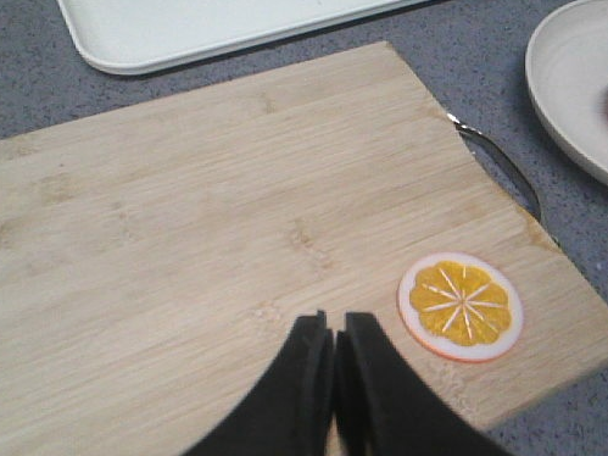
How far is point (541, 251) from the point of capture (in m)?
0.300

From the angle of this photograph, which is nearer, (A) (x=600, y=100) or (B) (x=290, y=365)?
(B) (x=290, y=365)

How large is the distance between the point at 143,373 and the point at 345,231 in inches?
4.57

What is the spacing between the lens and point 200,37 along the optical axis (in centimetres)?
40.3

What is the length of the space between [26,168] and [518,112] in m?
0.294

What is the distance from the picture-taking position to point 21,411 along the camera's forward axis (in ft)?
0.816

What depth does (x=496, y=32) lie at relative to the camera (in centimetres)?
42.9

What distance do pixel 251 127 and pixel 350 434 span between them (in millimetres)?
260

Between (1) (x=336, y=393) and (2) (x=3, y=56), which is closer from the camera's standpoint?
(1) (x=336, y=393)

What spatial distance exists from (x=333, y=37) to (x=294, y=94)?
3.21 inches

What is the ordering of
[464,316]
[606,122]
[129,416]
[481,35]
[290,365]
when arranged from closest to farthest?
[290,365] → [129,416] → [464,316] → [606,122] → [481,35]

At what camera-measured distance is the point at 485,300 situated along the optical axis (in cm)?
27.9

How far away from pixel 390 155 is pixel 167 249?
0.132 metres

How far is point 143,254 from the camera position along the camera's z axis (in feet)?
0.959

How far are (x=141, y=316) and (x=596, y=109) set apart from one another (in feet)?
1.024

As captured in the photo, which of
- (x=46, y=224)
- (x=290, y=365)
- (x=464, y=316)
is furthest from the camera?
(x=46, y=224)

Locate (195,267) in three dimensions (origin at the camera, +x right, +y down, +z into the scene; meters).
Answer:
(-0.052, 0.019, 0.289)

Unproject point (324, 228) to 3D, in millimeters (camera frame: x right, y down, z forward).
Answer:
(11, 0, 304)

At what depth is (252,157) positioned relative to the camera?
1.080ft

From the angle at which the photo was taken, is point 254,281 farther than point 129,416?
Yes

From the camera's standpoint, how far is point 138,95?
375mm

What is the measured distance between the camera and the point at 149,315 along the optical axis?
10.80 inches

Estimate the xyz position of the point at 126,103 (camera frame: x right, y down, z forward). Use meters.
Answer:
(-0.108, -0.076, 0.371)
